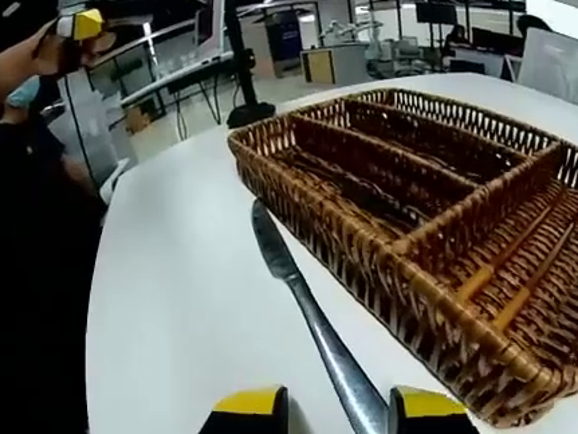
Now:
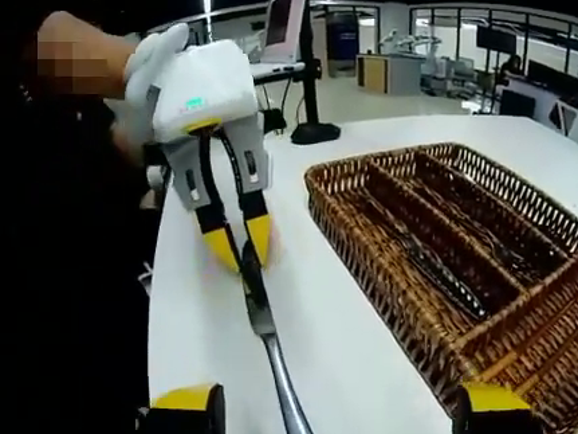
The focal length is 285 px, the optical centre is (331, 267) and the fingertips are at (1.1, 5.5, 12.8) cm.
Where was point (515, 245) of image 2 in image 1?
[468, 161]
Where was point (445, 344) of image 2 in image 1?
[378, 248]
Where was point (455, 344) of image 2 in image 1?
[391, 246]
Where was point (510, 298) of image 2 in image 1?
[463, 197]
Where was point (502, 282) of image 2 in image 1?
[451, 187]
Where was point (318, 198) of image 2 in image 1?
[244, 157]
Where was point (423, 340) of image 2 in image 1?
[359, 262]
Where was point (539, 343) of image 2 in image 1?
[520, 255]
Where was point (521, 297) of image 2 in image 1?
[476, 192]
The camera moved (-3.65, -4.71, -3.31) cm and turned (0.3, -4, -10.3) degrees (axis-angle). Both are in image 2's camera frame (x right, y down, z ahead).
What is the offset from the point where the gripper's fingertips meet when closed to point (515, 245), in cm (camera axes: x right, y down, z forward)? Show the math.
Same point in image 1: (468, 161)
Lens distortion: too large to triangulate
Depth: about 25.9 cm
Right of the camera: about 19.7 cm
Down from the camera: about -2.4 cm
From the fingertips = (right, down, depth) - fingertips = (19.7, -2.4, 25.9) - (1.1, 5.5, 12.8) = (18.6, -7.9, 13.1) cm
Between the fingers? no
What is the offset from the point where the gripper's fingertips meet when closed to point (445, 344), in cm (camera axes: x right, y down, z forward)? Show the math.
Same point in image 1: (378, 248)
Lens distortion: too large to triangulate
Depth: about 15.2 cm
Right of the camera: about 6.6 cm
Down from the camera: about 4.5 cm
From the fingertips = (right, down, depth) - fingertips = (6.6, 4.5, 15.2) - (1.1, 5.5, 12.8) = (5.5, -1.0, 2.4) cm
Between the fingers? no
